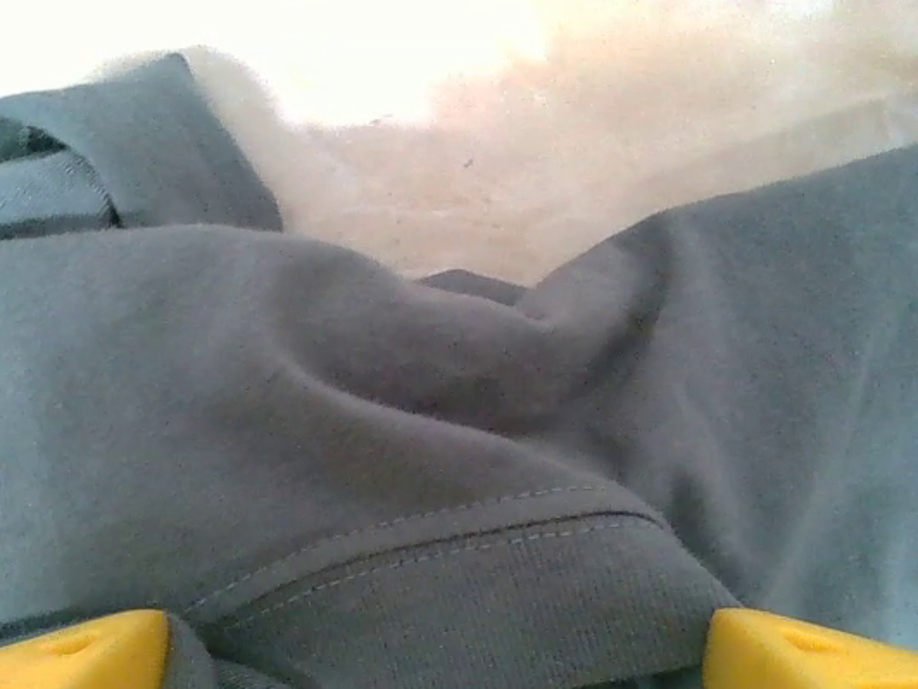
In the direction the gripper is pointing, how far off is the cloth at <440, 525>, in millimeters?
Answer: 8 mm
